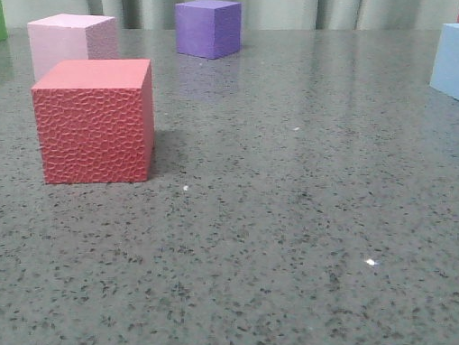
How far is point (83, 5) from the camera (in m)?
0.692
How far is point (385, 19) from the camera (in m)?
0.702
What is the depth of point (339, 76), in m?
0.720
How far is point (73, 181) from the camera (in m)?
0.263
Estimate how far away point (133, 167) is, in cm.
26.3
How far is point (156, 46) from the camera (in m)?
0.728
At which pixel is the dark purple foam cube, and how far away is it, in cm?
(211, 30), 51.8 cm
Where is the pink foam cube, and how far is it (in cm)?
(66, 37), 41.0 cm
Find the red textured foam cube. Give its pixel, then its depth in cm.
(96, 117), 25.0 cm
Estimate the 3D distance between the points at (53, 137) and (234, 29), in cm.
34.7
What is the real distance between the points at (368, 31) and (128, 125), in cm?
56.1
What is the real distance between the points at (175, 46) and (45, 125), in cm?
32.7
